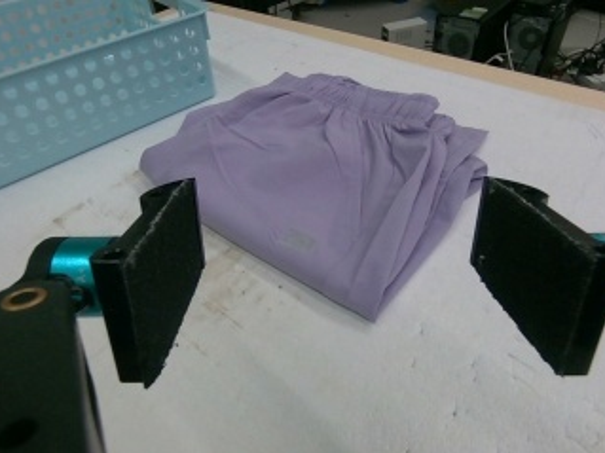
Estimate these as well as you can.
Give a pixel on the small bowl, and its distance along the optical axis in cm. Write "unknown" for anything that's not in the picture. unknown
